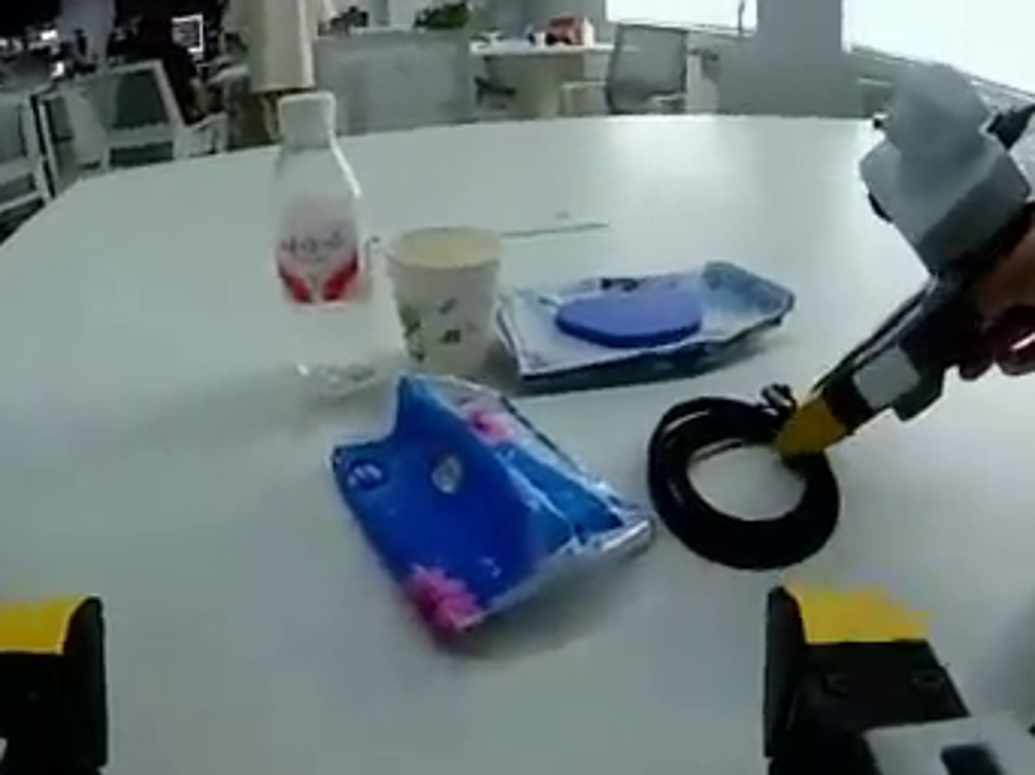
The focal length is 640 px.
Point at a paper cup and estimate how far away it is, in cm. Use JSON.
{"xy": [446, 267], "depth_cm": 35.0}
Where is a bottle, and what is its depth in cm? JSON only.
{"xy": [325, 264], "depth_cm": 34.6}
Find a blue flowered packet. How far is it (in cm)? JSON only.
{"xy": [470, 507], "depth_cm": 27.4}
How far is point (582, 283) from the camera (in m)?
0.492
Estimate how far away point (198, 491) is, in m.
0.311
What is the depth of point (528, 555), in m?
0.236
